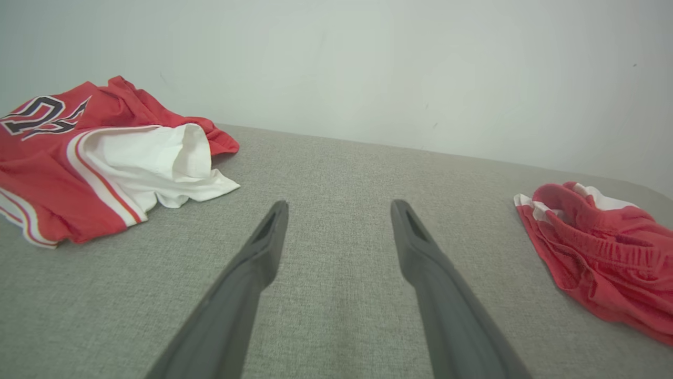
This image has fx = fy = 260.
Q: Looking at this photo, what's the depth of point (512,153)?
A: 23.5 inches
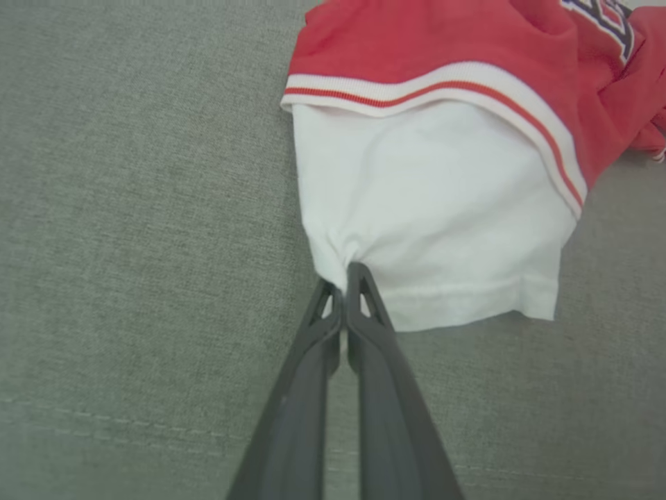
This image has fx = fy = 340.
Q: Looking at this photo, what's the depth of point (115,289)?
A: 4.5 inches
